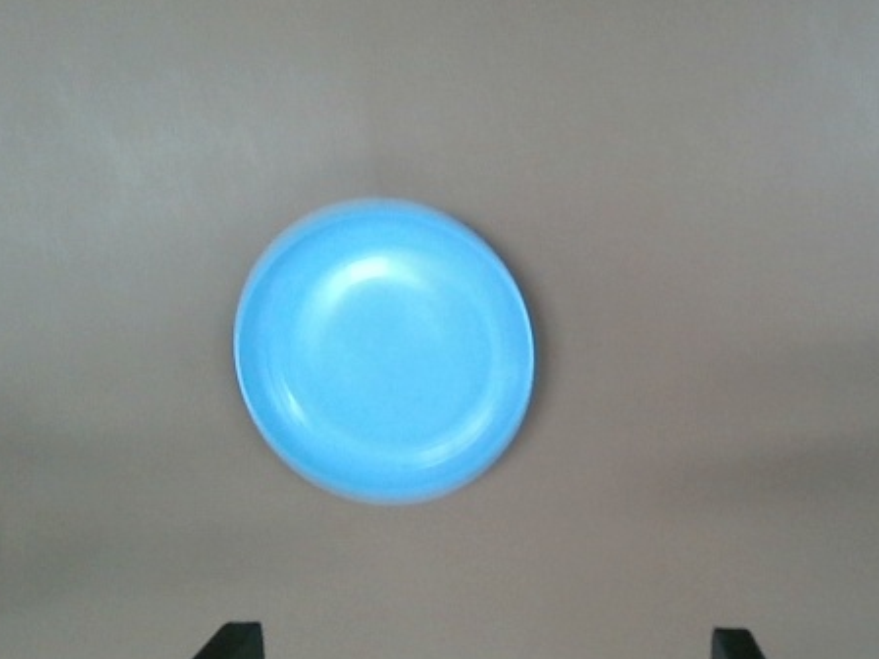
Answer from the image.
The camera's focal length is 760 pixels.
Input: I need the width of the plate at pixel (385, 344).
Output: About 202 mm across.
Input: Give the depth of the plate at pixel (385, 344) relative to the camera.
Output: Around 521 mm.
